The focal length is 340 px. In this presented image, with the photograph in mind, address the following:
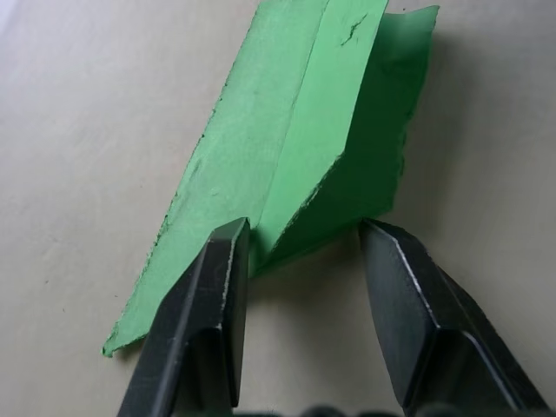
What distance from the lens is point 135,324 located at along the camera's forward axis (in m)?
0.108

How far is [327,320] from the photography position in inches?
3.87

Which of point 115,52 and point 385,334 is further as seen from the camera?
point 115,52

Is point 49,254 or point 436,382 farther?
point 49,254

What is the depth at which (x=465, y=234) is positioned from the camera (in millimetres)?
100

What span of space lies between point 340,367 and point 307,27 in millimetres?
122

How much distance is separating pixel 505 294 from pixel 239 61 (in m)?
0.122

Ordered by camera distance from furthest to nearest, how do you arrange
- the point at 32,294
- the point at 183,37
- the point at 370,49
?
the point at 183,37 → the point at 32,294 → the point at 370,49

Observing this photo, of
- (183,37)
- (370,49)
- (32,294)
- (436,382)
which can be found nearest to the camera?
(436,382)

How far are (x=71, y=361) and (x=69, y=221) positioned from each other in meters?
0.052

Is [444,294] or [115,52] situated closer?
[444,294]

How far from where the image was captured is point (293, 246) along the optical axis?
0.313 ft

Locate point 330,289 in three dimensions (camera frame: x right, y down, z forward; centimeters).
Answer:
(1.6, 2.4, 10.1)

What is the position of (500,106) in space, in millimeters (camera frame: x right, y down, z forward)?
(74, -33, 112)

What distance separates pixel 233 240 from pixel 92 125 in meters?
0.108

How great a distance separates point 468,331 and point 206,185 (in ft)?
0.287

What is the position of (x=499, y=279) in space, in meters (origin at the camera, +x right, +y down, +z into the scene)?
(0.062, 0.020, 0.094)

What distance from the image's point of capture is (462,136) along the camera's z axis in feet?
0.363

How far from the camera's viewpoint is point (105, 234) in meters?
0.127

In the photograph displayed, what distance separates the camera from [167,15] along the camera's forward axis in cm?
16.1

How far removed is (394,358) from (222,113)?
0.100m

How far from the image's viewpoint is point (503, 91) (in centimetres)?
11.4

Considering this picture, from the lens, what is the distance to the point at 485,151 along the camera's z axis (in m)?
0.108
